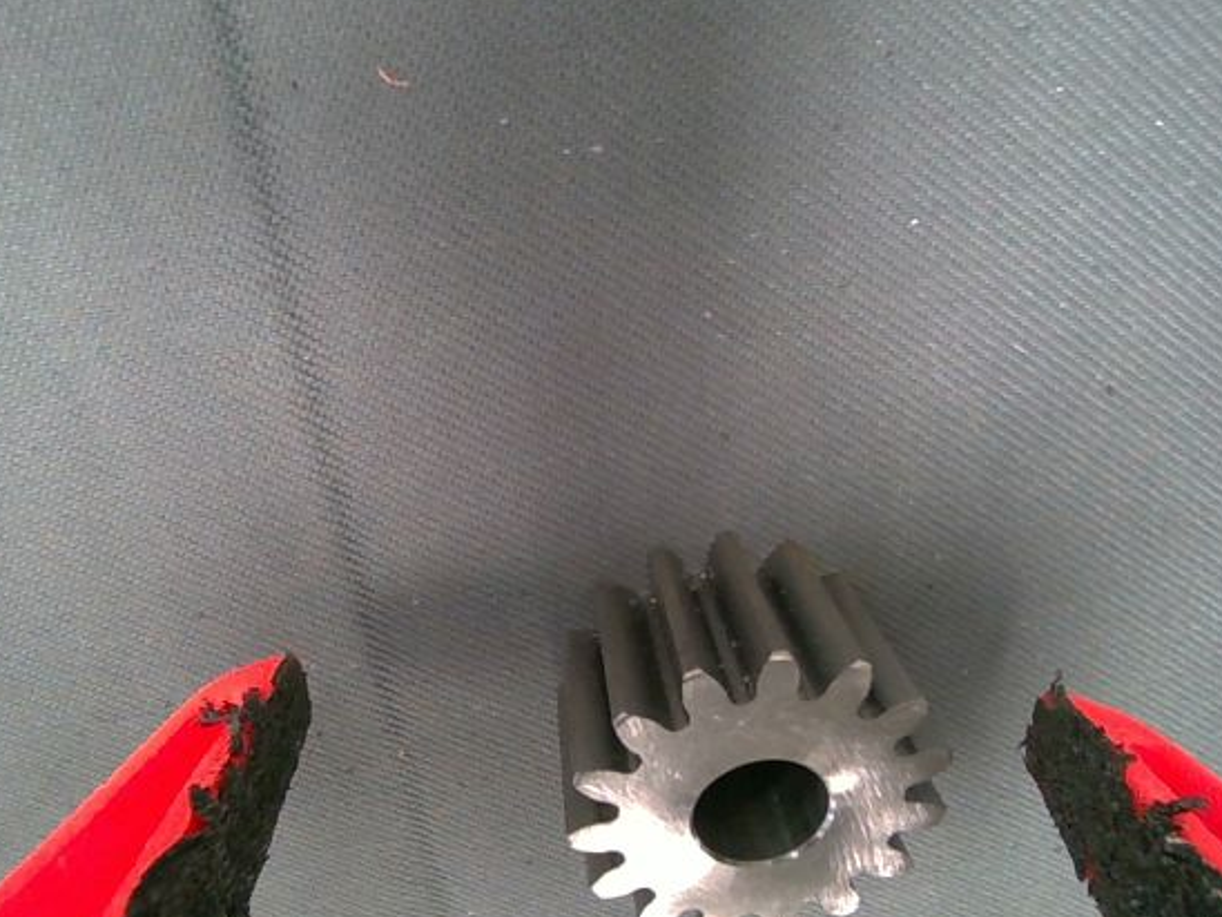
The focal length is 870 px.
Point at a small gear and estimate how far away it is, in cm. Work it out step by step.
Position in the image: (741, 715)
Edges: (568, 821), (898, 663)
Size in the image = √((898 − 568)² + (821 − 663)²) = 366 px
Physical size ≈ 3.8 cm
Depth = focal length × physical size / size in the image = 870 × 3.8 / 366 = 9.0 cm
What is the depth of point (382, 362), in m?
0.094
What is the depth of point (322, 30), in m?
0.080
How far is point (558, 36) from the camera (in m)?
0.082
